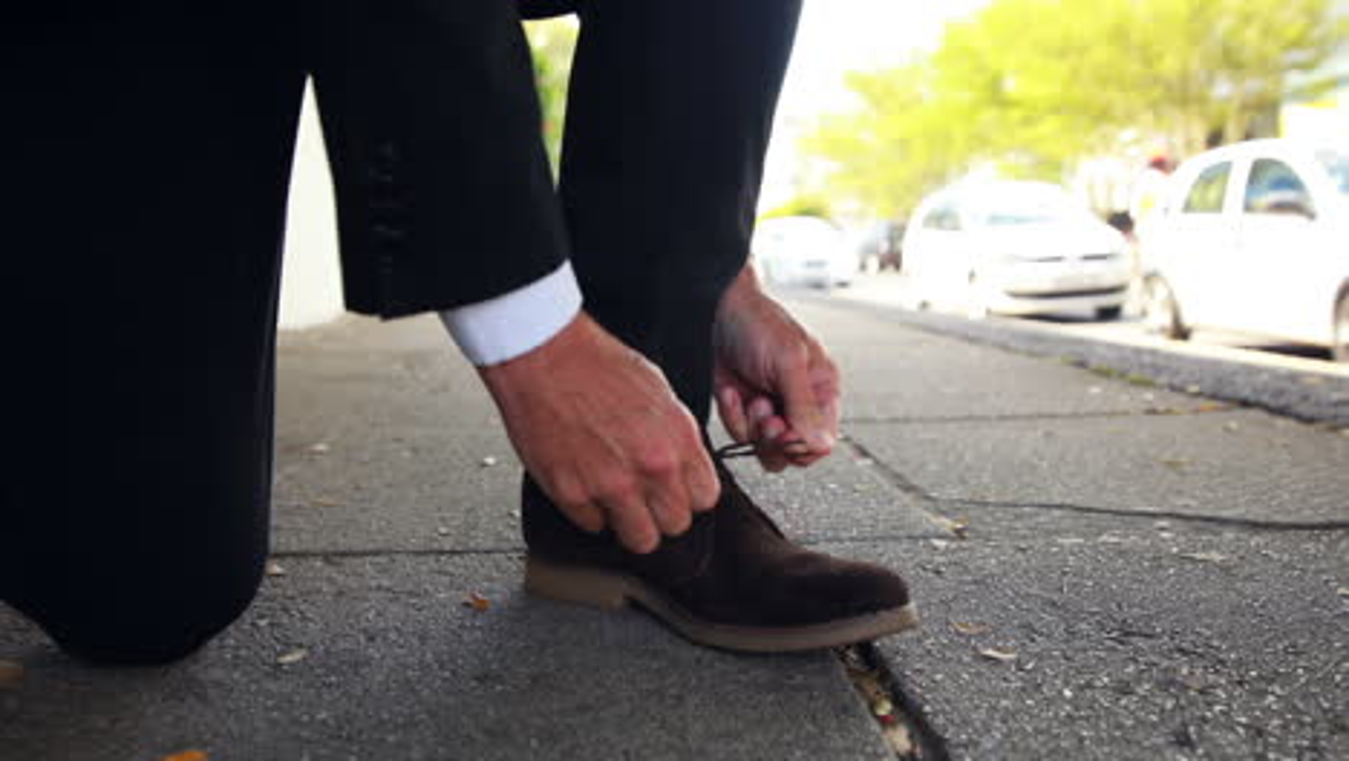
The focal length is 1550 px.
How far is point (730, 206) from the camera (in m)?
1.159
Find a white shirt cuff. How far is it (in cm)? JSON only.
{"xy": [514, 318], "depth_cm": 85.6}
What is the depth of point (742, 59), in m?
1.124
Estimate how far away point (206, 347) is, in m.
1.046
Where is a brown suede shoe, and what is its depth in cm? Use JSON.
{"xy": [719, 580], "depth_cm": 114.2}
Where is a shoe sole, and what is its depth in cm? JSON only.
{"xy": [696, 626], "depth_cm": 115.0}
